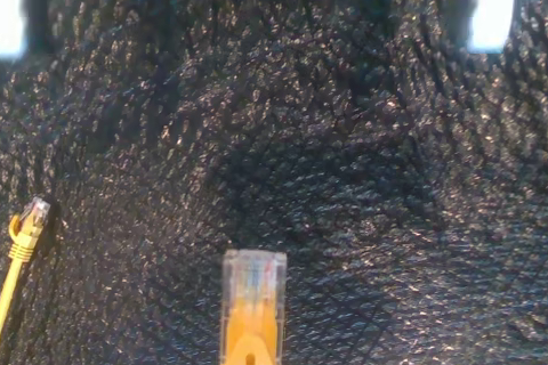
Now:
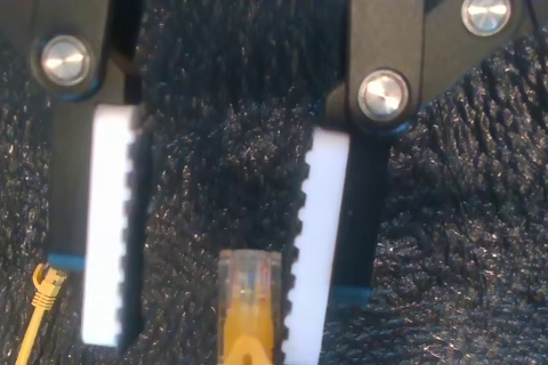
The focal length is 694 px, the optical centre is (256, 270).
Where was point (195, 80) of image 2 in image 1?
[150, 25]
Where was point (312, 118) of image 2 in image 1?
[267, 62]
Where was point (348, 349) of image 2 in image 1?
[310, 294]
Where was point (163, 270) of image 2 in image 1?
[124, 221]
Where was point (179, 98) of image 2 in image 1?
[134, 44]
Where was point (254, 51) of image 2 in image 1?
out of view
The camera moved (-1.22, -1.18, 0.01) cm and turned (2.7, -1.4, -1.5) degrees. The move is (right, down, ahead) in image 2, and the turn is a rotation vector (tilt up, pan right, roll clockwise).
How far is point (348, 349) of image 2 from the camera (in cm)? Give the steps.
In image 1: (310, 294)
Lens distortion: small
With the camera's turn undone = (310, 294) rotated by (-2.7, 1.4, 1.5) degrees = (326, 329)
Shift in x = 326 - 348 = -22 px
Pixels from centre = 326 - 256 = 70 px
Depth = (focal length * move right - pixels from centre * move ahead) / shift = (694 * (-1.22) - 70 * 0.01) / (-22) = (-846.68 - 0.7) / (-22) = -847.38 / (-22) = 38.5 cm
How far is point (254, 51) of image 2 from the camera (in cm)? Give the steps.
In image 1: out of view, so can't triangulate
Depth ~ 40.7 cm
